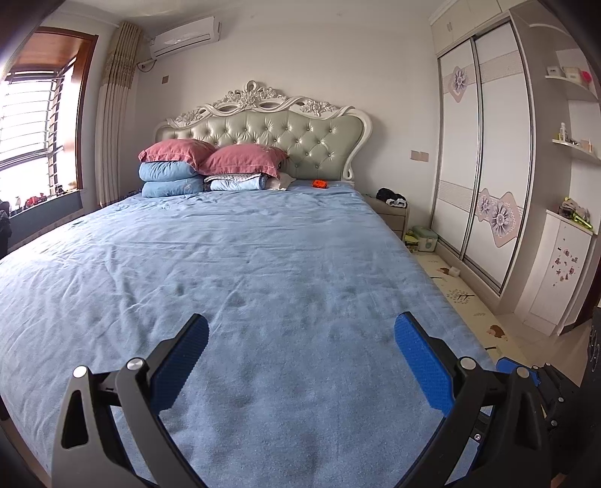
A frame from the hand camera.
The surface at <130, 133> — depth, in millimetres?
Looks like 1796 millimetres.
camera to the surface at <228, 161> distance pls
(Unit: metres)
I'd estimate 1.525 metres.
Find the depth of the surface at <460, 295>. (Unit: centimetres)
It's 129.1 centimetres away.
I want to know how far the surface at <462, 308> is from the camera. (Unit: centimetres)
I'd estimate 115.5 centimetres.
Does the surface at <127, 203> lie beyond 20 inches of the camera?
yep
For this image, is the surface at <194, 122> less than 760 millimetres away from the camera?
nope
